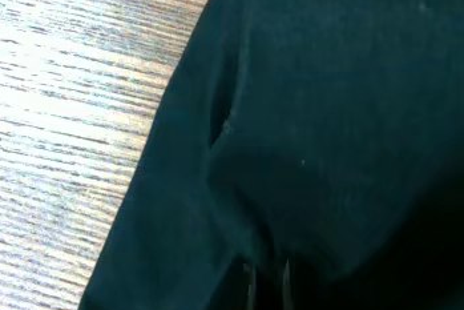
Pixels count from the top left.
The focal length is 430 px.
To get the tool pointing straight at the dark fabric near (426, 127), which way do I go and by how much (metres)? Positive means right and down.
[0.040, -0.022]
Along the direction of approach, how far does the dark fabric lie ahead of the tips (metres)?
0.028
